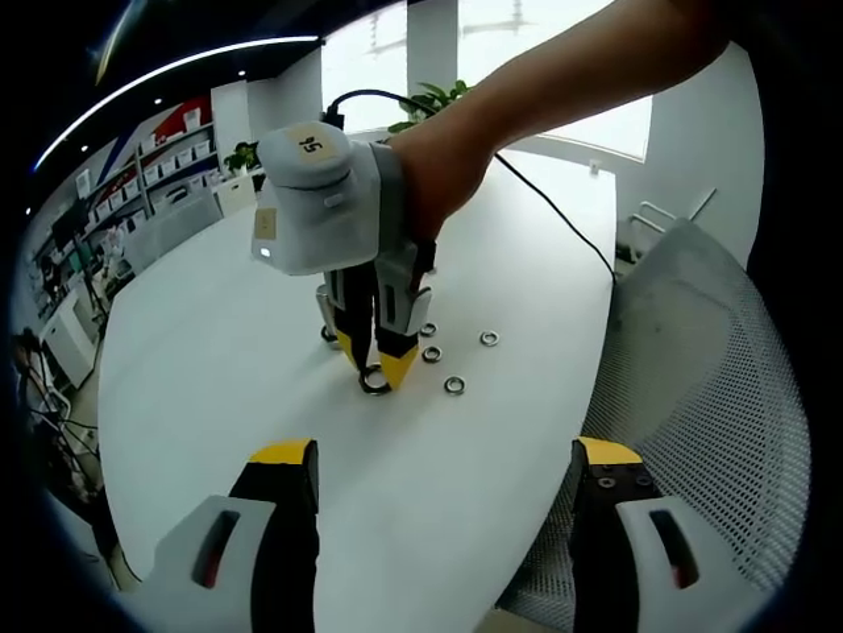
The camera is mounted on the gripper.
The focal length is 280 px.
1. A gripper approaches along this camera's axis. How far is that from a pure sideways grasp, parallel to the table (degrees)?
40 deg
